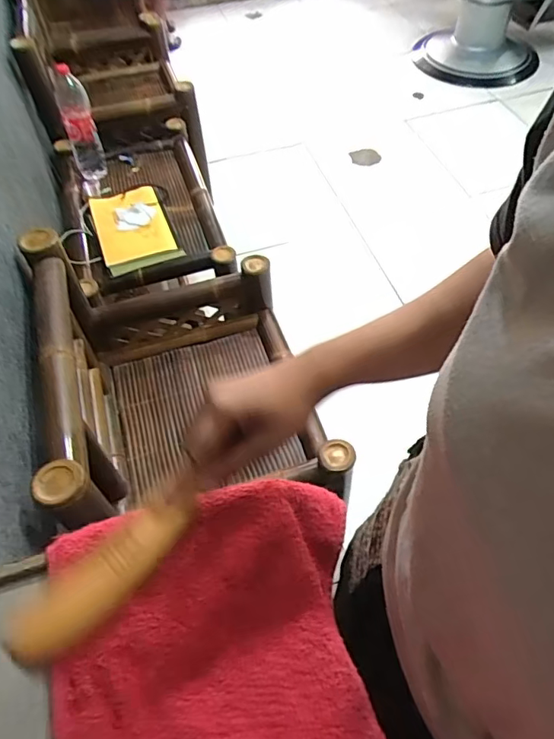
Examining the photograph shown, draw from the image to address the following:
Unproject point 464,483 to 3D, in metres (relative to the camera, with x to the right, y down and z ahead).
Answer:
(0.086, 0.052, 0.238)

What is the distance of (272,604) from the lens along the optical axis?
1.331 ft

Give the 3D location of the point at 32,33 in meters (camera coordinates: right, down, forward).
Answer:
(-0.702, -0.966, 1.507)

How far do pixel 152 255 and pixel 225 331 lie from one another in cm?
30.1

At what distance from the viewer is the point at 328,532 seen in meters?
0.476

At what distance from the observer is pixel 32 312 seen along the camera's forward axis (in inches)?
38.33

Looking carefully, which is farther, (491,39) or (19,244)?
(491,39)

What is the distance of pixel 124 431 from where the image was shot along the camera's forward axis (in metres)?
1.114

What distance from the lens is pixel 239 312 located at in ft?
4.247

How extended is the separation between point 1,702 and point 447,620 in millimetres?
321

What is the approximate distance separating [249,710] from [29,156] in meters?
1.394

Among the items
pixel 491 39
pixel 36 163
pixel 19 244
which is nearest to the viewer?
pixel 19 244

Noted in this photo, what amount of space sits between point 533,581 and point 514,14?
2498 mm

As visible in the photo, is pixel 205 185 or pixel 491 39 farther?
pixel 491 39

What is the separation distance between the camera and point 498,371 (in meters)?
0.222

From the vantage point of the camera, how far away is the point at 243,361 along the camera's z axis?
1252 mm

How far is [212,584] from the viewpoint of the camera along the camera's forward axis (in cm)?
41.6

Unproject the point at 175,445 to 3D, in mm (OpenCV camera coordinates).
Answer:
(-220, 166, 1135)

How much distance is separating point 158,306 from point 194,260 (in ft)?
0.719

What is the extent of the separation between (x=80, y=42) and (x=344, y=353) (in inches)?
69.81

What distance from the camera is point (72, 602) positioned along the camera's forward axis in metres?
0.325

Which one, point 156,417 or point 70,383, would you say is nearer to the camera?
point 70,383

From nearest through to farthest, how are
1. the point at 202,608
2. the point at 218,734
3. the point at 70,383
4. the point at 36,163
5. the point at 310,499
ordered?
the point at 218,734 < the point at 202,608 < the point at 310,499 < the point at 70,383 < the point at 36,163
